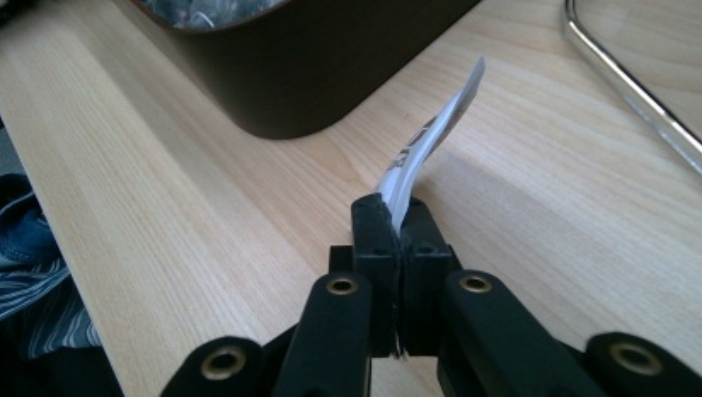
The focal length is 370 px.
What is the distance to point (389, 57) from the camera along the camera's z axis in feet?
0.56

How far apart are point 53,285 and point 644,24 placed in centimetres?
31.2

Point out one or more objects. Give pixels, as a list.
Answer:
- small paper sachet (428, 140)

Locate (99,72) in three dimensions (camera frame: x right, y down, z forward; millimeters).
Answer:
(-171, -86, 251)

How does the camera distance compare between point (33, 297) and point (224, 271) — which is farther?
point (33, 297)

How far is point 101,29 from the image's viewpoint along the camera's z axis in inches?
10.98

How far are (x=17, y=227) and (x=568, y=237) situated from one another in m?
0.34

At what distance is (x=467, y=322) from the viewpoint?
0.06 metres

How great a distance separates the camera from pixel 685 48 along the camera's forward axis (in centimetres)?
15.1

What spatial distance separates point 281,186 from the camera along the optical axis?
6.60 inches

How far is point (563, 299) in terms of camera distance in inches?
4.68

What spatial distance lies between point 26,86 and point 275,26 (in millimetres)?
249

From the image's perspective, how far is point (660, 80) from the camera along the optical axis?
0.480 feet

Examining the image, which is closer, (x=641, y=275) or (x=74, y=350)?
(x=641, y=275)

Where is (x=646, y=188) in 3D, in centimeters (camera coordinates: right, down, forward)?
(10.4, -0.4, 12.9)

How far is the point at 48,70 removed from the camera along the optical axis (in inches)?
10.55

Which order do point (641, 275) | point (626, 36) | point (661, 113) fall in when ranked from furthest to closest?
point (626, 36) → point (661, 113) → point (641, 275)

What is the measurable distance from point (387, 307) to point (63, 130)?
0.25 metres
